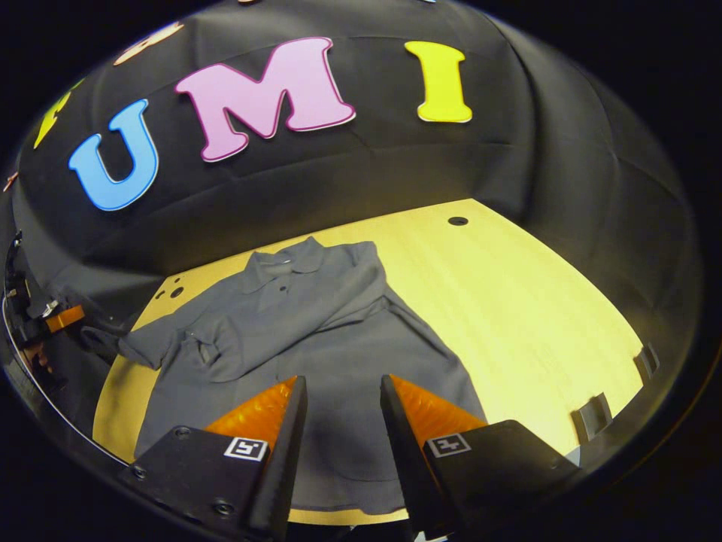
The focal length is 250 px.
Is the spot at pixel <341, 396> more than 17 in from where the picture was taken? Answer in JSON.
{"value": false}
What's the depth to the yellow wooden table at <529, 301>? Answer in inches. Answer in JSON.
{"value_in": 12.9}
In this picture, how far from the camera is the spot at pixel <297, 95>? Answer in inches. Answer in JSON.
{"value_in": 14.3}
How far does the spot at pixel <476, 115> lie from the point of view of this shot? Answer in inches. Answer in JSON.
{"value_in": 18.5}
